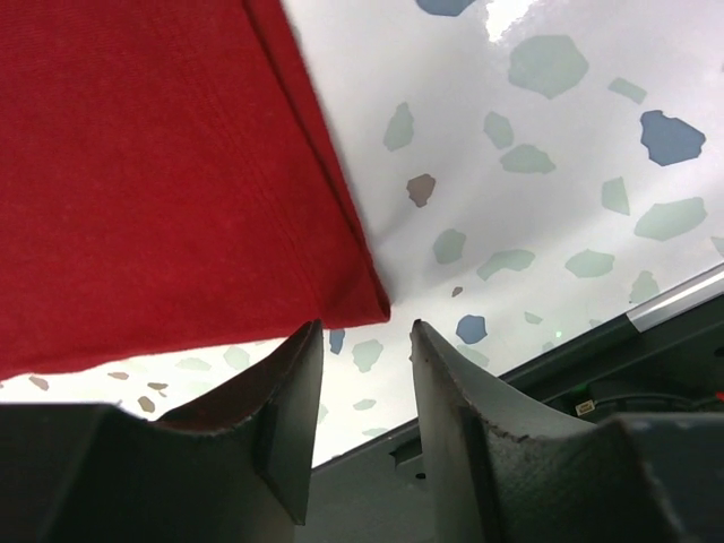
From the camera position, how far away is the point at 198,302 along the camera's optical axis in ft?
0.560

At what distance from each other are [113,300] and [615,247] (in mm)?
185

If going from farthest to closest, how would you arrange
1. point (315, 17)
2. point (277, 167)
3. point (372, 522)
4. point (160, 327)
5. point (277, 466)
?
point (372, 522)
point (160, 327)
point (277, 167)
point (315, 17)
point (277, 466)

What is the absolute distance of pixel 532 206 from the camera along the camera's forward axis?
0.456 feet

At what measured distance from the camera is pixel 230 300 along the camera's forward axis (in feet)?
0.555

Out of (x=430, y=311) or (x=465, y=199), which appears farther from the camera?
(x=430, y=311)

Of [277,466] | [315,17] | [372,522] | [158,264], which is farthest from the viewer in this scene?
[372,522]

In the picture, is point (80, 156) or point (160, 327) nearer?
point (80, 156)

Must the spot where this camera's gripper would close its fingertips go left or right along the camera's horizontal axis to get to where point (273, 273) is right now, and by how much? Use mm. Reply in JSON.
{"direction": "left", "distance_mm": 34}

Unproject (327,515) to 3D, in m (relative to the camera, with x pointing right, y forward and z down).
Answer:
(-0.028, 0.279, 0.149)

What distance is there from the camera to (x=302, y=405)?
0.335ft

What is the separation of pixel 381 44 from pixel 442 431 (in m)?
0.094

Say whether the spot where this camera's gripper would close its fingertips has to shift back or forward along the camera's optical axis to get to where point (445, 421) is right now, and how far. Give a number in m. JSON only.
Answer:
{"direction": "back", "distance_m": 0.065}

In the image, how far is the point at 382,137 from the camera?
0.128 meters

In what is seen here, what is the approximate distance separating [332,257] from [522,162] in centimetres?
6.8

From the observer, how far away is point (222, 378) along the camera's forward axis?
204 millimetres

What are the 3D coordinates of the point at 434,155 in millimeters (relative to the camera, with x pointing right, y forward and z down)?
(19, 131, -36)

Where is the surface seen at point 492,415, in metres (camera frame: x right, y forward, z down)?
(0.020, 0.074, 0.023)

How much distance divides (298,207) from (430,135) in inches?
1.84

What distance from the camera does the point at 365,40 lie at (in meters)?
0.112

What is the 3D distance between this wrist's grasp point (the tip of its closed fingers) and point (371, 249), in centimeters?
2.8

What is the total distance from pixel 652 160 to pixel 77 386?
0.845 feet

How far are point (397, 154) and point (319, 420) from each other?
5.62 inches

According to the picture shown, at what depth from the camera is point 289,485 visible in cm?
8.7

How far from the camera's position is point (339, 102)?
0.123 meters

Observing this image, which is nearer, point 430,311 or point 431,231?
point 431,231

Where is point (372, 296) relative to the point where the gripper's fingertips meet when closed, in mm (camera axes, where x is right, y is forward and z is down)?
(2, 15, -11)
